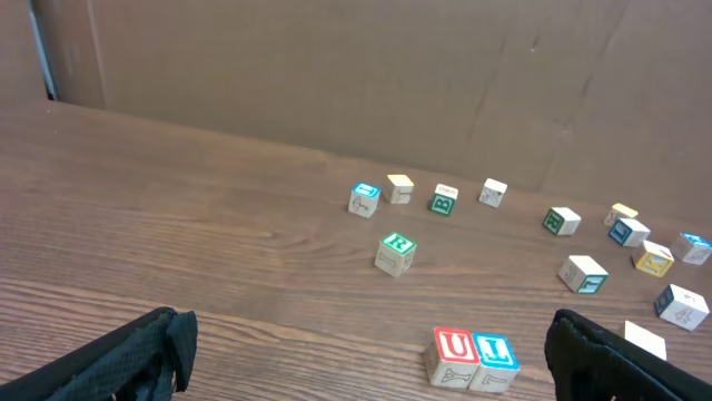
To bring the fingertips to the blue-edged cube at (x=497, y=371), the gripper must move 10 cm to the right, 15 cm down and 11 cm forward.
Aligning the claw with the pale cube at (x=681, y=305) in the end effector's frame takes 34 cm to the right and 19 cm down.
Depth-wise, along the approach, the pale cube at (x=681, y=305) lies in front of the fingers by 22 cm.
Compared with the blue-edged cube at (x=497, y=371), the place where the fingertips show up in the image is higher.
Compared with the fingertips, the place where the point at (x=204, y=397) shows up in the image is lower.
